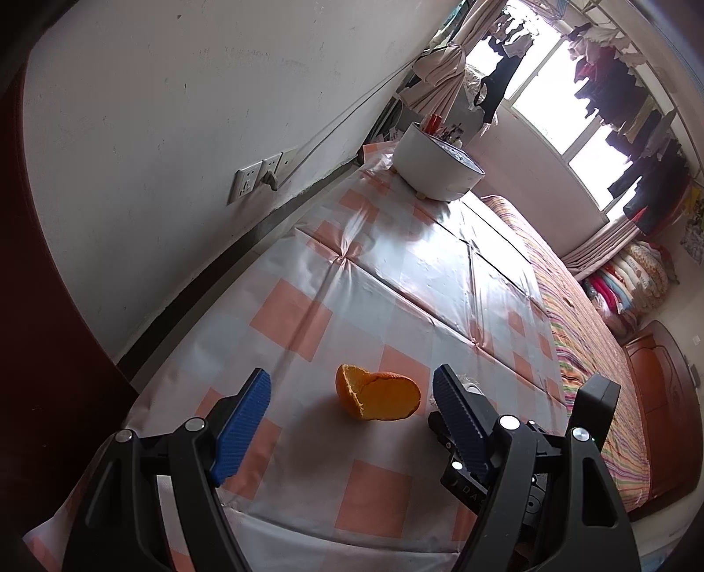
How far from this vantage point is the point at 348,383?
0.563 feet

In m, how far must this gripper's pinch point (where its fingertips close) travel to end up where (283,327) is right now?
0.09

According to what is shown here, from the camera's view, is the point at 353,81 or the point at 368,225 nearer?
the point at 368,225

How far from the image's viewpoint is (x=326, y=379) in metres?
0.20

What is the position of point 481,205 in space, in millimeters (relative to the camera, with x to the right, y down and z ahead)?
(426, -307, 781)

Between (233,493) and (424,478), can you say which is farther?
(424,478)

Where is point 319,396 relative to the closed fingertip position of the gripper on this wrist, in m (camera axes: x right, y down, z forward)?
(-0.024, 0.036, 0.057)

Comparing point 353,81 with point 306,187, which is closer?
point 353,81

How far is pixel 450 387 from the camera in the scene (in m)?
0.10

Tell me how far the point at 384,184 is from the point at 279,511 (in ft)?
1.62

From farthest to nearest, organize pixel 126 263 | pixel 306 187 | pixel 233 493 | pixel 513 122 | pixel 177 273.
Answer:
pixel 513 122 → pixel 306 187 → pixel 177 273 → pixel 126 263 → pixel 233 493

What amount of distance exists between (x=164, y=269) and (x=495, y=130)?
261.1cm

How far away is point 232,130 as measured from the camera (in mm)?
357

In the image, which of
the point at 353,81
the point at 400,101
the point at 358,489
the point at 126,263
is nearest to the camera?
the point at 358,489

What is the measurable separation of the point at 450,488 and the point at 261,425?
0.448ft

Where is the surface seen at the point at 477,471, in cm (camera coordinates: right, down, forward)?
(3.9, 5.4, 6.5)

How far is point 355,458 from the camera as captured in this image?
0.17m

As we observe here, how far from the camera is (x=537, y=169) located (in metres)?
1.90

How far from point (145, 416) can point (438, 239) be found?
0.46 meters

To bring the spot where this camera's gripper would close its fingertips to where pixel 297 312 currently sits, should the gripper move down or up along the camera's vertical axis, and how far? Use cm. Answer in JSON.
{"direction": "up", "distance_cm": 2.4}

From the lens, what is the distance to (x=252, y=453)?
0.14 meters

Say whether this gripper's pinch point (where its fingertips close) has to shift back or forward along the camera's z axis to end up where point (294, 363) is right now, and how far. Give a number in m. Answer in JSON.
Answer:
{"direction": "forward", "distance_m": 0.063}

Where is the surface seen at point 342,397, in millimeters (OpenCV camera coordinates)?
(-6, 65, 171)

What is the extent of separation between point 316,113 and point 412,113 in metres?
1.35

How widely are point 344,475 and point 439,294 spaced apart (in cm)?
25.3

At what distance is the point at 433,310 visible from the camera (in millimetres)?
314

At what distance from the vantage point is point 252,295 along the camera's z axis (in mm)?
208
